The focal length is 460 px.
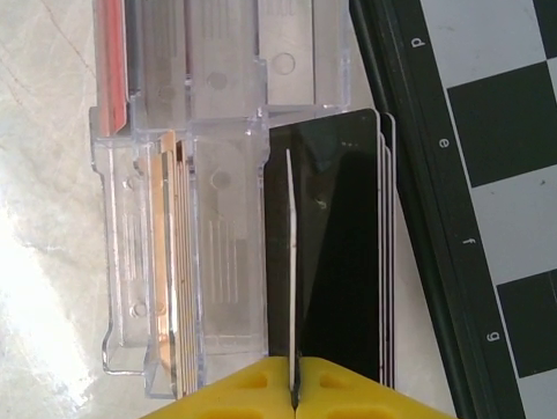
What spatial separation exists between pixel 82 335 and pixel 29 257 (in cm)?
4.6

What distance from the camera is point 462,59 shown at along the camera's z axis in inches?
6.73

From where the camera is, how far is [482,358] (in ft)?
0.586

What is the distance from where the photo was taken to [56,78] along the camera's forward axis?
0.706ft

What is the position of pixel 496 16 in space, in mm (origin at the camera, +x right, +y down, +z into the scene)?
(83, -73, 170)

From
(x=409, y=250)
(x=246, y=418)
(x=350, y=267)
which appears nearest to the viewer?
(x=246, y=418)

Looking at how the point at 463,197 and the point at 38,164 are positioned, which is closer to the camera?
the point at 463,197

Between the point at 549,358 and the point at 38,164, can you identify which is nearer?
the point at 549,358

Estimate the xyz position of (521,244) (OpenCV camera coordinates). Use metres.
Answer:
(0.095, 0.014, 0.175)

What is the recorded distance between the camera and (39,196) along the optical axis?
219 millimetres

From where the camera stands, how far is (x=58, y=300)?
8.74 inches

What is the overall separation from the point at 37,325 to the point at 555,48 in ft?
0.849

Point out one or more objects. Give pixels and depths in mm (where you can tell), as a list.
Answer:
- clear tray [218, 166]
- thin dark credit card [291, 258]
- chessboard [525, 166]: 173 mm

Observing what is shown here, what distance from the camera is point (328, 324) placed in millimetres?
107

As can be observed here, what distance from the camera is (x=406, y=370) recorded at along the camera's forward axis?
219 millimetres

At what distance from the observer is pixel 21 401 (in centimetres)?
22.6

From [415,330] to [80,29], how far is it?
0.214 metres

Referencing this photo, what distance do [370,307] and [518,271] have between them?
0.101 m
